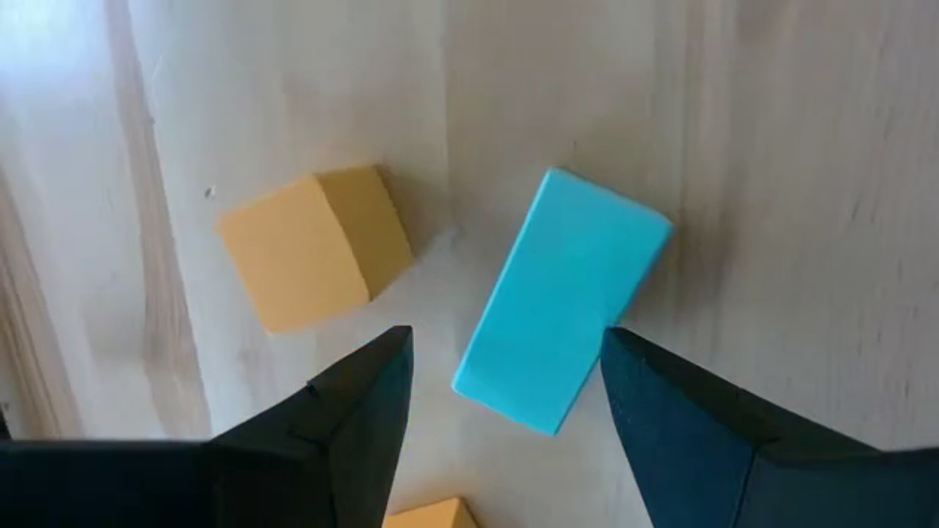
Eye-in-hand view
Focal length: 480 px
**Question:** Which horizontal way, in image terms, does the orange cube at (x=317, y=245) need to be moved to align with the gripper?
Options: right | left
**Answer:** right

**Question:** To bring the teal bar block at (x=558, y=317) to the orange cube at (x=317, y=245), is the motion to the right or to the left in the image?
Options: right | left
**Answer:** left

